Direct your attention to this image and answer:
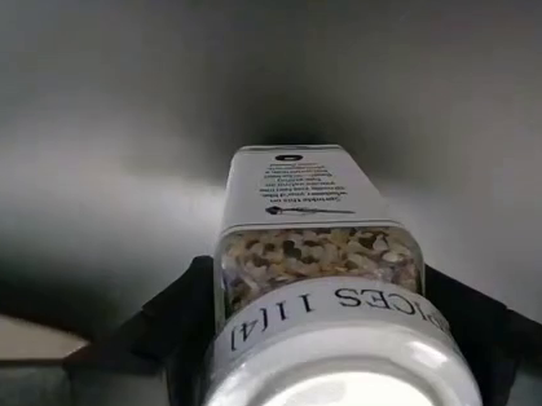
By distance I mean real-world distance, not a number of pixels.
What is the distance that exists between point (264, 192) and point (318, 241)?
1.10 inches

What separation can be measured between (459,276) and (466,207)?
31mm

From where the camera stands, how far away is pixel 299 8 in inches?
6.27

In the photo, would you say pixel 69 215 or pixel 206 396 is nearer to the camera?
pixel 206 396

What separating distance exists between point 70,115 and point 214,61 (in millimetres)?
64

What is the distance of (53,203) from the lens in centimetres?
18.1

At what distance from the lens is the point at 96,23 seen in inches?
6.39

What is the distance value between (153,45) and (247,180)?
8.4cm

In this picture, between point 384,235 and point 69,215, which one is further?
point 69,215

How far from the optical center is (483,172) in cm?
17.2

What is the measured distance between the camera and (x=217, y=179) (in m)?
0.177

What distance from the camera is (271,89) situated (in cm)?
16.7

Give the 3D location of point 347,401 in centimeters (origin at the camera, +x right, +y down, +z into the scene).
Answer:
(1.1, 2.9, 6.1)

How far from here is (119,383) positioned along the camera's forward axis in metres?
0.044

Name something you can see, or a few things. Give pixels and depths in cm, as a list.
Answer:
- white-lidded jar (322, 298): 6.6 cm

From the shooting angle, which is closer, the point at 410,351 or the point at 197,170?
the point at 410,351

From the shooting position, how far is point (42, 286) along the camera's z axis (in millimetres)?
191

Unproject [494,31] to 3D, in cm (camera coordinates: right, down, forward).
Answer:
(8.5, -6.5, 15.9)
